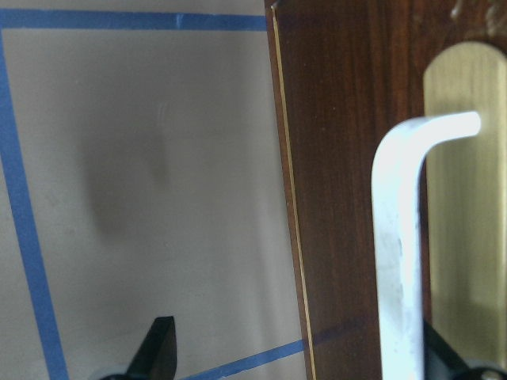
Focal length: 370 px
Input: Is the gripper to the left of the thin white handle at <398, 253> in the image?
A: No B: Yes
Output: B: Yes
Input: TCP to the brass-coloured plate at <468, 205>, side/vertical/depth components?
A: 5.8cm left / 5.7cm down / 3.3cm back B: 5.8cm right / 5.7cm down / 3.3cm back C: 5.8cm right / 5.7cm up / 3.3cm back D: 5.8cm left / 5.7cm up / 3.3cm back
Output: C: 5.8cm right / 5.7cm up / 3.3cm back
Input: Along the gripper frame's vertical axis, how far is the thin white handle at <398, 253> from where the gripper points?
A: 4.3cm down B: 4.3cm up
Output: B: 4.3cm up
